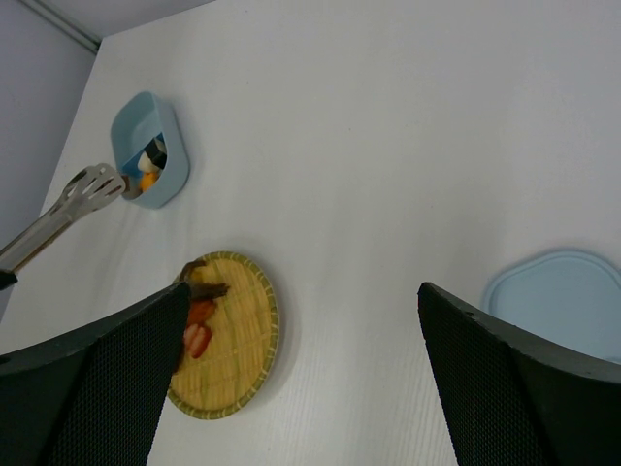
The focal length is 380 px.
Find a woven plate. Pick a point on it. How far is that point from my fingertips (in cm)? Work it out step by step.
Where the fingertips would meet: pixel (300, 287), depth ~ 14.9 cm
Woven plate: pixel (212, 385), depth ~ 40.4 cm
Ahead = object depth - fingertip depth = 40.4 - 14.9 = 25.5 cm
Right of the fingertips ~ -10.1 cm
Down from the fingertips ~ 14.0 cm
Distance = sqrt(ahead**2 + right**2 + down**2) = sqrt(25.5**2 + (-10.1)**2 + 14.0**2) = 30.8 cm
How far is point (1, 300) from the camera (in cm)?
71.4
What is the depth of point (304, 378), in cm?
37.0
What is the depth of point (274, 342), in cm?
37.2
